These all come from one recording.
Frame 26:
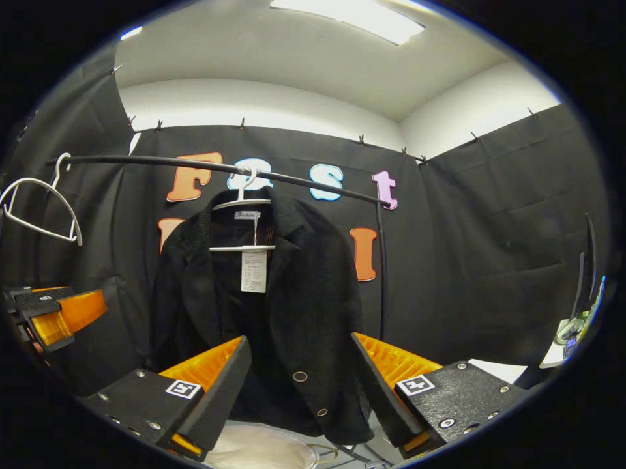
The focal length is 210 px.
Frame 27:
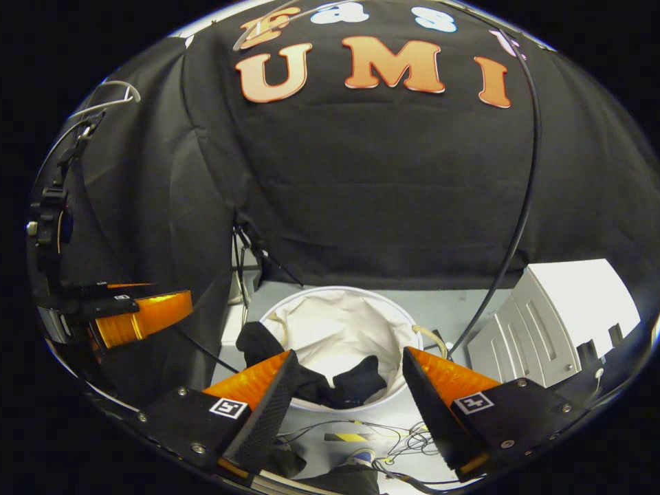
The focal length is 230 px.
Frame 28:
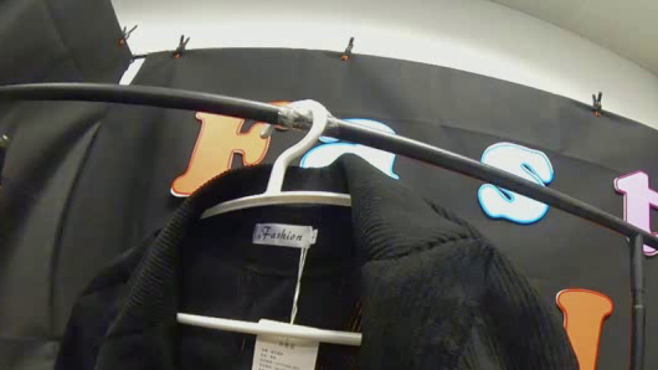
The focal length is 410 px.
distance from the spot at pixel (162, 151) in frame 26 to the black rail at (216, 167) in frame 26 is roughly 0.952 m
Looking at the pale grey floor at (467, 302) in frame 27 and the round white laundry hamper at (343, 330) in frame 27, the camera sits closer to the round white laundry hamper.
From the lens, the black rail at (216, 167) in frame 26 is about 0.387 m away.
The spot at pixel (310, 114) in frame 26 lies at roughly 1.820 m from the camera.
